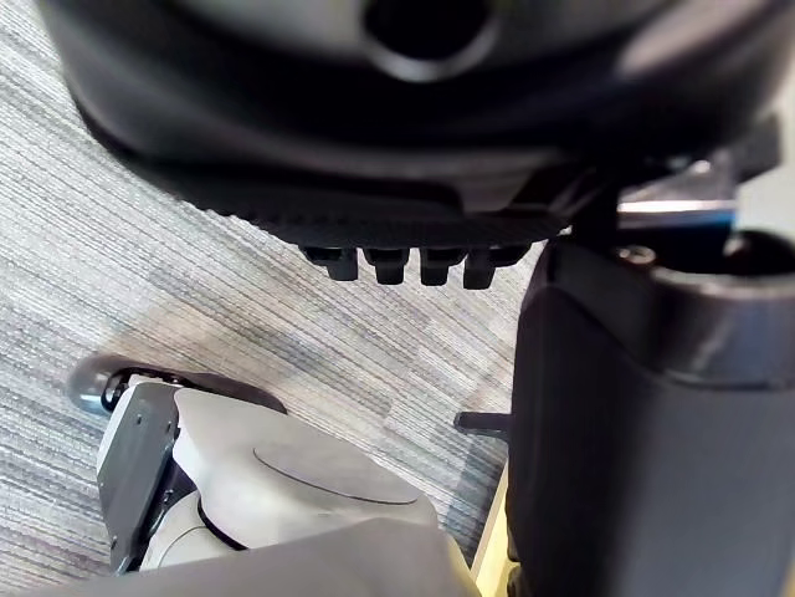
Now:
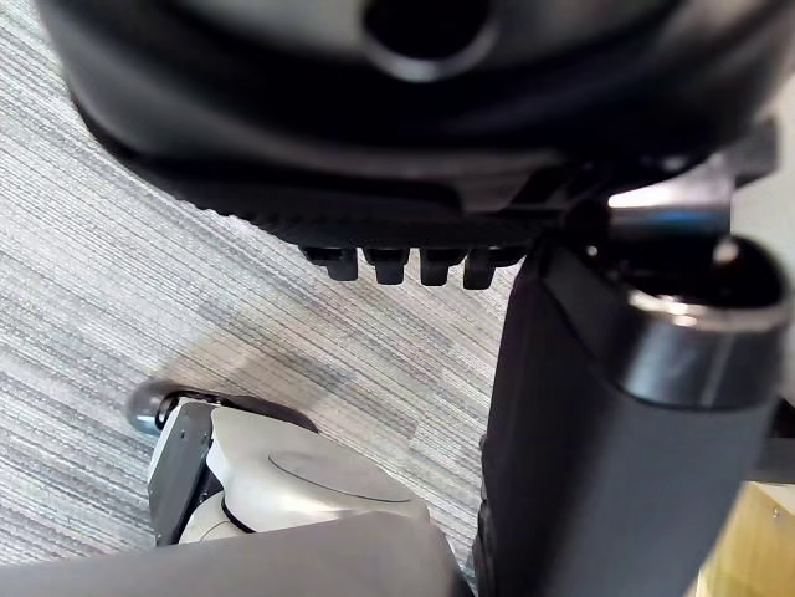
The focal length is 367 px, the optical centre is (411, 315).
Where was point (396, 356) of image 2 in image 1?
[371, 332]
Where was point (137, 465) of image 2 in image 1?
[83, 449]
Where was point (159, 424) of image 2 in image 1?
[107, 405]
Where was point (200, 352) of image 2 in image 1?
[152, 325]
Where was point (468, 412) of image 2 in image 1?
[444, 390]
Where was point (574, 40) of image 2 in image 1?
on the gripper
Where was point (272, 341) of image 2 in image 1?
[235, 314]
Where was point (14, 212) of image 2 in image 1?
out of view
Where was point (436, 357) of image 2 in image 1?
[412, 334]
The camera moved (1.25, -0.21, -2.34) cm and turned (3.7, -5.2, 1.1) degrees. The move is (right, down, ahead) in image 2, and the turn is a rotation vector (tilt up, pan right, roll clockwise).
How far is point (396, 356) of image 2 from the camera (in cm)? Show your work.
In image 1: (371, 332)
Lens distortion: small
Corrected for the turn = (371, 332) rotated by (-3.7, 5.2, -1.1) degrees = (405, 356)
Parallax in x = 405 - 396 = 9 px, too small to triangulate
Depth by eye ≈ 48.3 cm
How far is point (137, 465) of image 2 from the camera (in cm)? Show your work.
In image 1: (83, 449)
Lens distortion: small
Corrected for the turn = (83, 449) rotated by (-3.7, 5.2, -1.1) degrees = (134, 471)
Parallax in y = 471 - 465 = 6 px, too small to triangulate
Depth by eye ≈ 39.7 cm
